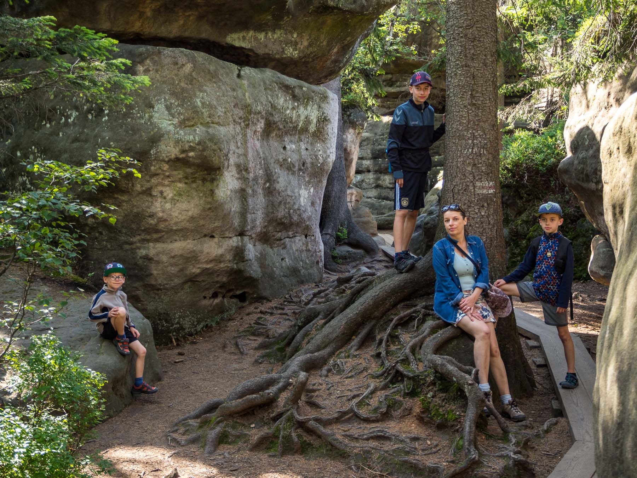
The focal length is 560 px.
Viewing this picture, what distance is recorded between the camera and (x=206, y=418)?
17.6 feet

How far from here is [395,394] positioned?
5.36 meters

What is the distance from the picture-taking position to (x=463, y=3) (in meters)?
5.88

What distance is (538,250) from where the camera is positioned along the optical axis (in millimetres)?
5816

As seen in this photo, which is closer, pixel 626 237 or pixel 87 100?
pixel 626 237

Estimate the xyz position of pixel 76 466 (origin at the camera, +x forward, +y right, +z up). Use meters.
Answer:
(3.54, -1.53, -1.43)

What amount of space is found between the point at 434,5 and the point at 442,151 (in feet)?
19.7

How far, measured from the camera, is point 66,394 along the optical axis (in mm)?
3969

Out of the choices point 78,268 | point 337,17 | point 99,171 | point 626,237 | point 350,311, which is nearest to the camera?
point 626,237

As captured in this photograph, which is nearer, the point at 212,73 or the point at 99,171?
the point at 99,171

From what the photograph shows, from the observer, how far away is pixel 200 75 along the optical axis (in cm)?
811

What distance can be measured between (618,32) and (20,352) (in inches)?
291

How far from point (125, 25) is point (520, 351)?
22.4ft

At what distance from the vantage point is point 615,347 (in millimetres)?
2926

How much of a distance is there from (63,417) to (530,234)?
394 inches

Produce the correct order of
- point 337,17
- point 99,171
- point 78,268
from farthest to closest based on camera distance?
point 337,17 > point 78,268 > point 99,171

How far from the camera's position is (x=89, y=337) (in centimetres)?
623

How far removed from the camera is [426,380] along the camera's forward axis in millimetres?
5199

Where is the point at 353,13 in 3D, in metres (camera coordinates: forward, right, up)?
(9.23, 0.57, 3.70)

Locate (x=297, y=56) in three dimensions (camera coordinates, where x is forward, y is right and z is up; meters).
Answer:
(9.79, -0.36, 3.18)

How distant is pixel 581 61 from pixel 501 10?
1282 mm

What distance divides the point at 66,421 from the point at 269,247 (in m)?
6.29

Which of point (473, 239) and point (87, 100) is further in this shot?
point (87, 100)
